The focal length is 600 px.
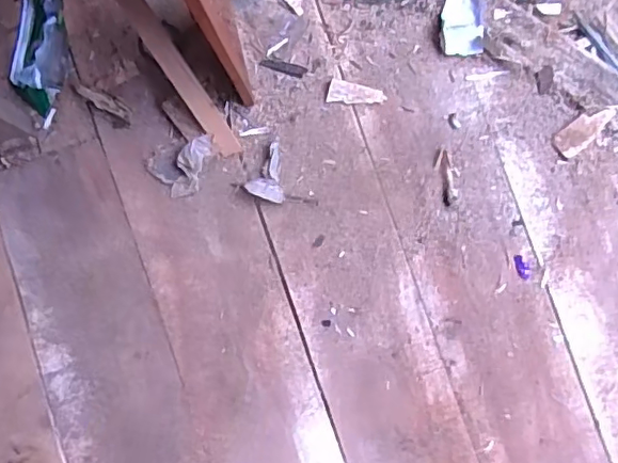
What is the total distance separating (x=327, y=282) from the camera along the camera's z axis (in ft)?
2.777

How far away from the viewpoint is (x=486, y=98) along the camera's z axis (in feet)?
2.896

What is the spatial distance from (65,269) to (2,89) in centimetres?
27.3

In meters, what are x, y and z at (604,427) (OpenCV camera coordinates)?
(0.418, 0.277, 0.855)

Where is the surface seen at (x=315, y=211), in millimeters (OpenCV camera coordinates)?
(9, -28, 853)

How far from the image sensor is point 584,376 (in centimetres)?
85.8

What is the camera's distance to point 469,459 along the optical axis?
2.760 ft

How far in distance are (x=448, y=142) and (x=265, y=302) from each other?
34.8 cm

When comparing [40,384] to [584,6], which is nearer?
[40,384]

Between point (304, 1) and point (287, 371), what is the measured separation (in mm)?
531

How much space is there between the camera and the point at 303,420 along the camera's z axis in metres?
0.828

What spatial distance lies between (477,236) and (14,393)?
0.670 metres

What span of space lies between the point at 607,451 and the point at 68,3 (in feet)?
3.244

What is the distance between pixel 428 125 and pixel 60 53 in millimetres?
528

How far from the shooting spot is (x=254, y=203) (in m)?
0.843

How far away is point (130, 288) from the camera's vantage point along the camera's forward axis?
0.828 meters

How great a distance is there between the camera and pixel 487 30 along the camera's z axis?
87.1 centimetres

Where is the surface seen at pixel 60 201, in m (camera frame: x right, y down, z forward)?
(-0.345, -0.042, 0.833)

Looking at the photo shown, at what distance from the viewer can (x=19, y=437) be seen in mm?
794
